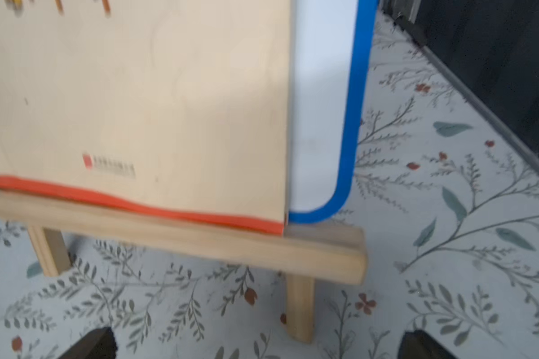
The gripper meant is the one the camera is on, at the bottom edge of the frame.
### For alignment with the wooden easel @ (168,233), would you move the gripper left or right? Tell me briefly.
Going by the photo, left.

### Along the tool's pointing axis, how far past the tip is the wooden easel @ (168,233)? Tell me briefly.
51 mm.

